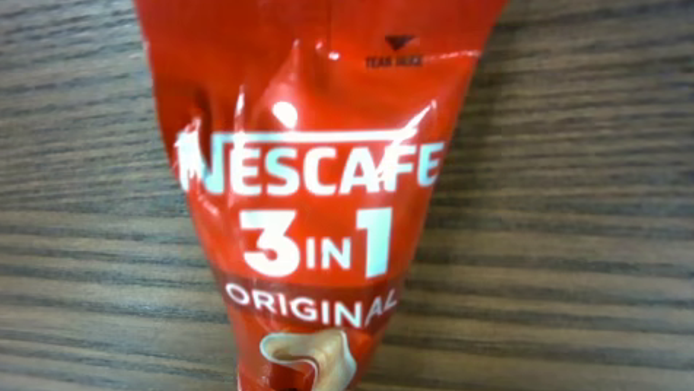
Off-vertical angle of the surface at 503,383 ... 90°
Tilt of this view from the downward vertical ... 25°
